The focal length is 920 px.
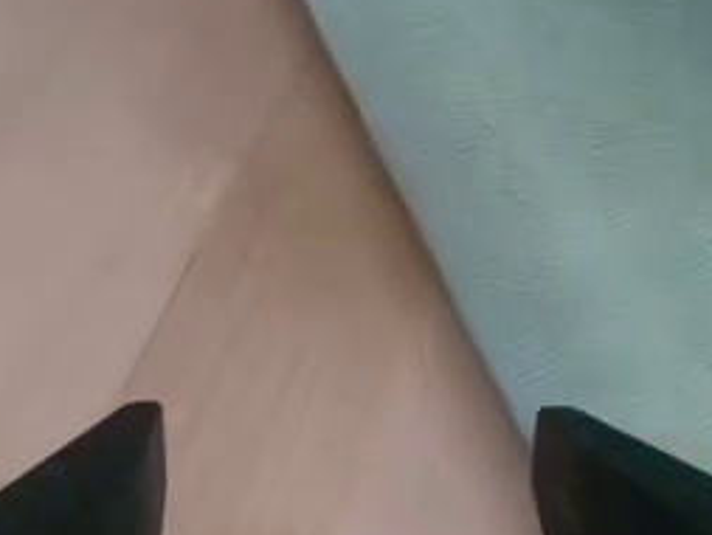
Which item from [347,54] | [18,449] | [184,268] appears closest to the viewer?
[18,449]

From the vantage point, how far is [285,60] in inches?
8.47

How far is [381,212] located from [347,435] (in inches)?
2.06

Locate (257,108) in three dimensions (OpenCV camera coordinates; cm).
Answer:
(-2.3, -3.6, 20.6)

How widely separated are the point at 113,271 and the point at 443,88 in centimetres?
8.5

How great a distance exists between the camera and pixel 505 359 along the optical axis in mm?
191

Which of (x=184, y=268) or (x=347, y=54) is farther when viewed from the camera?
(x=347, y=54)

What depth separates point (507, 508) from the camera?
0.180 m

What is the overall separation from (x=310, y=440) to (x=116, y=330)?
0.043 meters

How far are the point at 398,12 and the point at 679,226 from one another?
80 millimetres

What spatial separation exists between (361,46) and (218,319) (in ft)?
0.243

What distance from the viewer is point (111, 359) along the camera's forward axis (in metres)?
0.169

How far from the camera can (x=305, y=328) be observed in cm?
18.5

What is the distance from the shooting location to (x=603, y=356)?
0.192 m

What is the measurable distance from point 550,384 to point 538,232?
3.3 cm

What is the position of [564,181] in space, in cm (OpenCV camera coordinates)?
(4.5, -1.9, 20.7)

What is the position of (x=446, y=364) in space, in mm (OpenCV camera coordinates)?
(18, 20, 191)

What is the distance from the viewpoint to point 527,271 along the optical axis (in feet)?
0.644

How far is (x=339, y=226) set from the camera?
198mm

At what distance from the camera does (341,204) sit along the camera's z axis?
201 millimetres

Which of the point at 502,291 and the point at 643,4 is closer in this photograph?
the point at 502,291

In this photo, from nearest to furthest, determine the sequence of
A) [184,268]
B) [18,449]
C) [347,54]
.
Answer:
[18,449], [184,268], [347,54]
